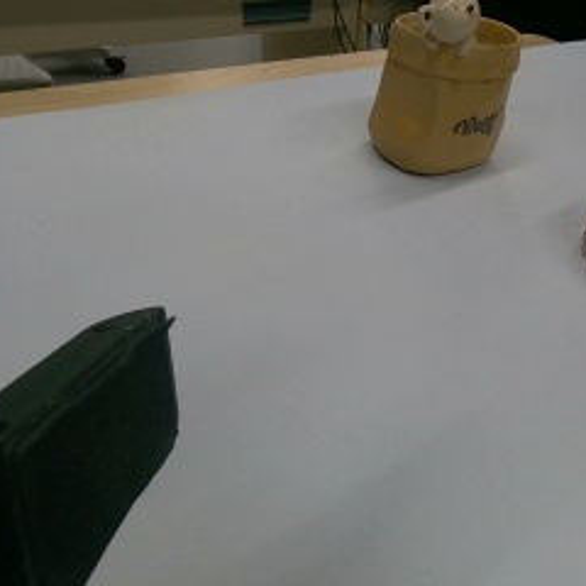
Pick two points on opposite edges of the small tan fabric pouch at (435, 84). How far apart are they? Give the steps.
Physical size: about 7.5 cm
Opposite edges: (382, 72), (506, 101)
Apparent size = sqrt((506 - 382)^2 + (101 - 72)^2) = 127 px
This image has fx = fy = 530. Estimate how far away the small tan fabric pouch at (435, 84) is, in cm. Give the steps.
Distance from the camera = focal length * physical size / apparent size = 530 * 7.5 / 127 = 31.3 cm
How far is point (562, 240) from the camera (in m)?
0.291
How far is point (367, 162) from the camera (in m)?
0.334
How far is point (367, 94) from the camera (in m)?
0.423
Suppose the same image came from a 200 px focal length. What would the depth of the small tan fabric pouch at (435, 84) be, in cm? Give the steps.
Distance from the camera = focal length * physical size / apparent size = 200 * 7.5 / 127 = 11.8 cm
